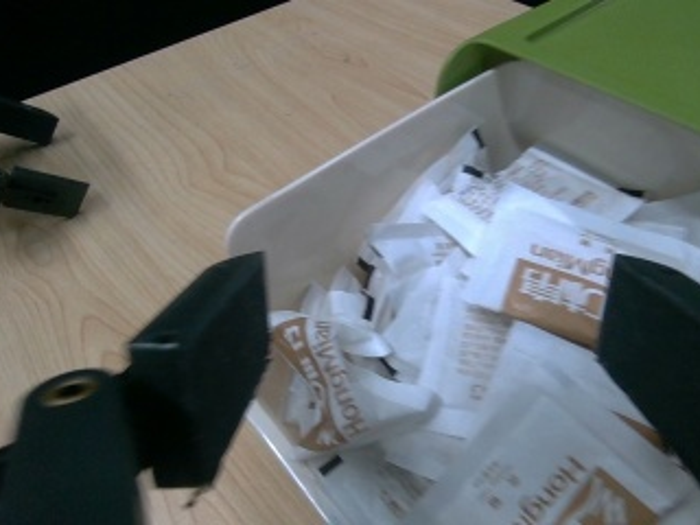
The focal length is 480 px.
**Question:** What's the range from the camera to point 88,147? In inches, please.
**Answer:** Approximately 14.3 in.

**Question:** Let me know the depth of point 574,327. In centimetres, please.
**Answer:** 13.1 cm or so.

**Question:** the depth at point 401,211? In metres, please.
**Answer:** 0.176 m from the camera.

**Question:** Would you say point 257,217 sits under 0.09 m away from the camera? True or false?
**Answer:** false

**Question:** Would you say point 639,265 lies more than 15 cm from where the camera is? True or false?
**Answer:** false

